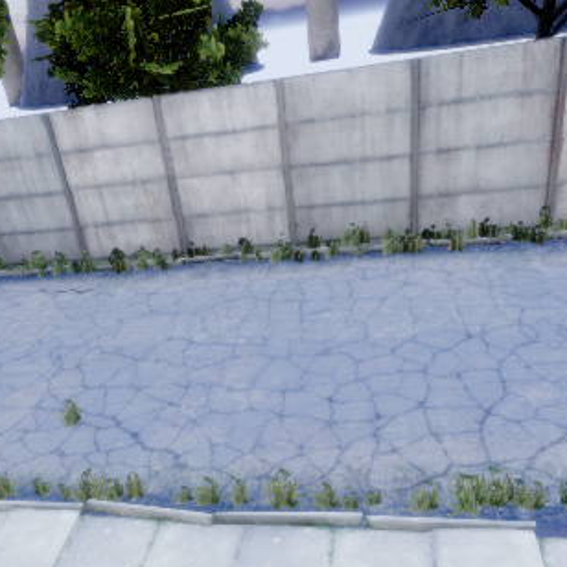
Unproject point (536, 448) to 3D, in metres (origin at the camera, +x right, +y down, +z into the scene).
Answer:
(3.01, 2.00, 7.01)

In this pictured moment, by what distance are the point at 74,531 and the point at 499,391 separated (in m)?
5.91

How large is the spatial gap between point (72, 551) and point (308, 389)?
4128 millimetres

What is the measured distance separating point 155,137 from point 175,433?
9.00 m

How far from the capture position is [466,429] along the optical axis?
7.49 m

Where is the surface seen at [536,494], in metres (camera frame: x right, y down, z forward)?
(2.63, 2.21, 6.02)

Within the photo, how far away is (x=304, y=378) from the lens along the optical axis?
9.13 metres

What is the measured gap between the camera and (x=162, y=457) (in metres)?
7.54

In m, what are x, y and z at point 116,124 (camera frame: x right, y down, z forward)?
(-4.07, -3.70, 14.98)

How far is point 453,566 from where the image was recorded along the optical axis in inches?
212

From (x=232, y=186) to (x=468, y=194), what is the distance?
18.1 ft

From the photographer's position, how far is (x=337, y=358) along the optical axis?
9638 millimetres

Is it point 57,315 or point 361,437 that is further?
point 57,315

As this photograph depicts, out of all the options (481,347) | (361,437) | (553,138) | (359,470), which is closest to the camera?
(359,470)

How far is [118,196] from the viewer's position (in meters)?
15.6

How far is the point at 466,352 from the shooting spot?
9.36m

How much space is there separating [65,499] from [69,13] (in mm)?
16599

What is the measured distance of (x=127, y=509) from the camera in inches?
254

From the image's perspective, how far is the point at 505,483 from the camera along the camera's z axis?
255 inches

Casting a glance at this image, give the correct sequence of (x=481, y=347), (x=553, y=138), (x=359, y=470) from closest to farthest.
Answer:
(x=359, y=470)
(x=481, y=347)
(x=553, y=138)

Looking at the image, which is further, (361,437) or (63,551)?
(361,437)

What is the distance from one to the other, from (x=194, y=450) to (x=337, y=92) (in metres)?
9.26

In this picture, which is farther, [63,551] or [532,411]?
[532,411]
